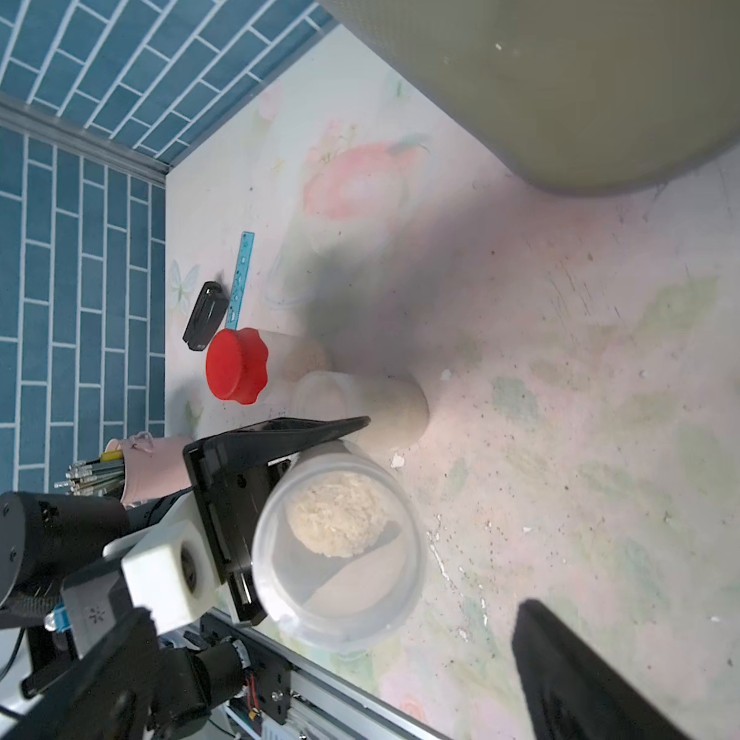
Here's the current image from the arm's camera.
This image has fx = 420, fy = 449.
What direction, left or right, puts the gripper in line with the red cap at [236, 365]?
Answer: left
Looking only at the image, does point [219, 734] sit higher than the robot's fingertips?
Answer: no
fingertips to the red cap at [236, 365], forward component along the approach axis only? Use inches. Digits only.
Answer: 11.7
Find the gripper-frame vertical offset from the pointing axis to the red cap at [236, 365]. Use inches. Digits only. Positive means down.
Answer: 2.9
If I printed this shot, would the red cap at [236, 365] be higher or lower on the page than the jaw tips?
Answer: higher
